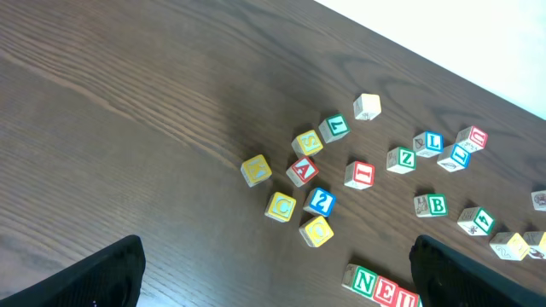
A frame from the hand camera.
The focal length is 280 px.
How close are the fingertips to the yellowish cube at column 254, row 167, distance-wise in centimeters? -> Approximately 26.9 centimetres.
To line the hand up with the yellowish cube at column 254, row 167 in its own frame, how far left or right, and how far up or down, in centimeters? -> 2.6 centimetres to the left; 10.4 centimetres down.
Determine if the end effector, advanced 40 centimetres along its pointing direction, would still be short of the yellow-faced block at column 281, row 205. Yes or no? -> No.
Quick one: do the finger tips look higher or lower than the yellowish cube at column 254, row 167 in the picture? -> Lower.
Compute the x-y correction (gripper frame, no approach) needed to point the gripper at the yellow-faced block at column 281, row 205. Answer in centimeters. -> 0.9 centimetres to the right; 14.4 centimetres down.
